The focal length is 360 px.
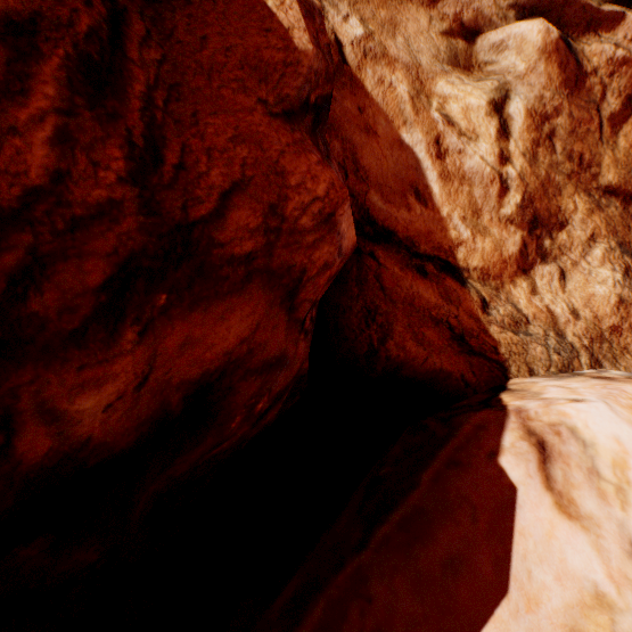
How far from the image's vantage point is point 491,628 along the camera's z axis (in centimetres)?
334

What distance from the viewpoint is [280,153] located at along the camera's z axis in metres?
3.69

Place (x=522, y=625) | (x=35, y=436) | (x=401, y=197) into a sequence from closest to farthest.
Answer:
(x=35, y=436)
(x=522, y=625)
(x=401, y=197)

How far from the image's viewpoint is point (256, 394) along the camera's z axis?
406 cm

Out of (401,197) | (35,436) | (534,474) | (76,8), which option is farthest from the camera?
(401,197)

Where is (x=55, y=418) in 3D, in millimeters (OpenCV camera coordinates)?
(-1789, 710, 2572)

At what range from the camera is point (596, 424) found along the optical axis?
481cm

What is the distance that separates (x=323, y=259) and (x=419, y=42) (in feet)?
20.2

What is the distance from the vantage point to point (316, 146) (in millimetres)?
4474

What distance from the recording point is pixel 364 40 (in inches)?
271

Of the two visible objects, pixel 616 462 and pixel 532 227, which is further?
pixel 532 227

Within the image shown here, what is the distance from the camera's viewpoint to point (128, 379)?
113 inches

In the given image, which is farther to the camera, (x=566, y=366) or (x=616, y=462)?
(x=566, y=366)

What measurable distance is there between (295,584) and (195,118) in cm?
476

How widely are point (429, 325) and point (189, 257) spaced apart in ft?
16.5

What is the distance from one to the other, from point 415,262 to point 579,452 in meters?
4.00

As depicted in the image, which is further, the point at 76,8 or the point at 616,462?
the point at 616,462

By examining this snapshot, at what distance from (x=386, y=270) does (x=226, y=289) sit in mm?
4070

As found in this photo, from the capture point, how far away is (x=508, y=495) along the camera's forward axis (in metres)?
4.19

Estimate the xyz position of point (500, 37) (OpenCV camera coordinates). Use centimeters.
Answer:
(374, -561, 737)

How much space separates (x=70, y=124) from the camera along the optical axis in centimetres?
248

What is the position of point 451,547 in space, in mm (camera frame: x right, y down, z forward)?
(1487, 2526, 3832)

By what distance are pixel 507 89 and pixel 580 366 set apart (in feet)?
19.4
